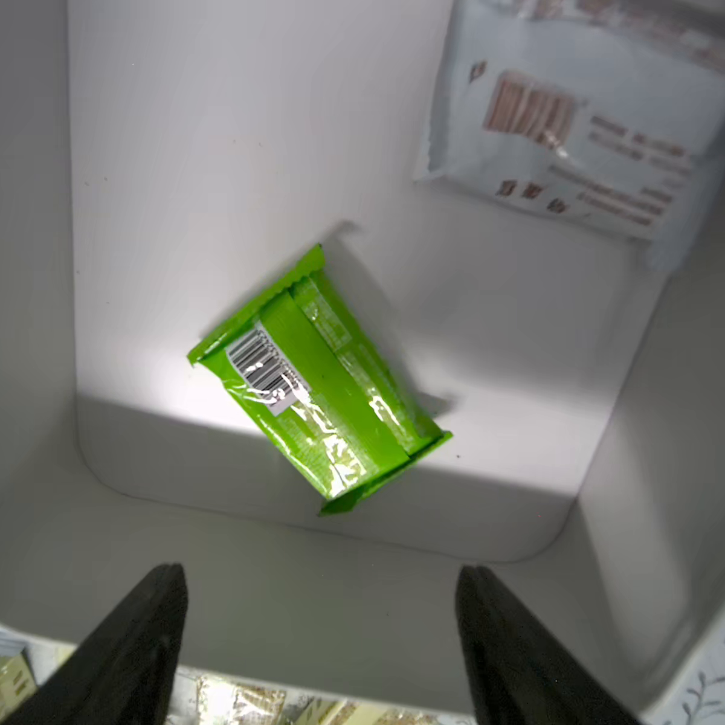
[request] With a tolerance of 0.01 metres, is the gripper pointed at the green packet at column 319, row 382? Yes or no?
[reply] no
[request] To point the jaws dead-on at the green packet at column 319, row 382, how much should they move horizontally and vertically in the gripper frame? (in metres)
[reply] You'd move 0.003 metres to the left and 0.025 metres up.
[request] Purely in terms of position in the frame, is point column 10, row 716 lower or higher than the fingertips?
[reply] In the frame, point column 10, row 716 appears lower than the fingertips.
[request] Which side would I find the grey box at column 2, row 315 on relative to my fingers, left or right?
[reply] Left for the grey box at column 2, row 315.
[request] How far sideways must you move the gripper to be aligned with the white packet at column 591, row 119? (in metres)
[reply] Around 0.065 metres to the right.
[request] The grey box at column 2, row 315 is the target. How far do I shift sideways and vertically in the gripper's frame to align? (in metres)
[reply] In the tool frame, pointing the fingers straight at the grey box at column 2, row 315 calls for a shift of 0.086 metres to the left and 0.049 metres up.
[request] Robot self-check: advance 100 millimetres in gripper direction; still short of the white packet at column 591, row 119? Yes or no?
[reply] no
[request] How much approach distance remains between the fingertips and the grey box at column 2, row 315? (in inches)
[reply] 1.4 inches.
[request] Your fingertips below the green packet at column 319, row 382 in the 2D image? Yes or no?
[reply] Yes.
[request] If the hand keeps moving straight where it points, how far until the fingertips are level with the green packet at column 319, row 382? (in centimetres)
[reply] About 4.6 centimetres, forward only.
